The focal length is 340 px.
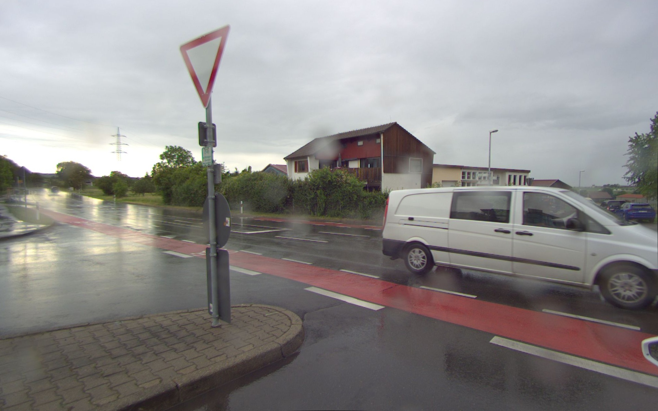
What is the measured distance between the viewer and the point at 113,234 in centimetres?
1390

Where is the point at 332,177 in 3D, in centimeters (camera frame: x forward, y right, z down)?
(2517, 8, -214)

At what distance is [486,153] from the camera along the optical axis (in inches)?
923

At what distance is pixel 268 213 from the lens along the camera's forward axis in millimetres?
26847

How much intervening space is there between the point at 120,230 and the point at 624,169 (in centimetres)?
7841

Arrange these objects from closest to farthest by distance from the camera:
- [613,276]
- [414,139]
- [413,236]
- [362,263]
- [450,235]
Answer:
[613,276]
[450,235]
[413,236]
[362,263]
[414,139]

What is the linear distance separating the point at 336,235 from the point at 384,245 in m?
17.2

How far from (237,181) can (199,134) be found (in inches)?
1171

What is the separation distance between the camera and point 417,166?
35166mm

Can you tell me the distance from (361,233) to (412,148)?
27859 mm

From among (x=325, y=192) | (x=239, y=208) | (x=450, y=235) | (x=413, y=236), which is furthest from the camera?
(x=239, y=208)

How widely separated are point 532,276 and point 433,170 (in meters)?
32.5

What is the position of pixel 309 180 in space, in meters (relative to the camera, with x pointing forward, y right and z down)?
(26.85, -1.76, -2.10)

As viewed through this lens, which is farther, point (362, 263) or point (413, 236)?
point (362, 263)

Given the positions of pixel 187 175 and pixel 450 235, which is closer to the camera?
pixel 450 235

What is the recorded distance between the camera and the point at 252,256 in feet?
29.0

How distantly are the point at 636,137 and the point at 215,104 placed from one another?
84.0 metres

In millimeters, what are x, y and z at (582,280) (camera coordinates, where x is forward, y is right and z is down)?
(5383, 3999, 1111)

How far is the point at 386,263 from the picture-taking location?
7.74 metres

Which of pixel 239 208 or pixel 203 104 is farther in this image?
pixel 239 208

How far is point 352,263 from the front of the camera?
27.1ft

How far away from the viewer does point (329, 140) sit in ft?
125

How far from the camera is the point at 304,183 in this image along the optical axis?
1080 inches
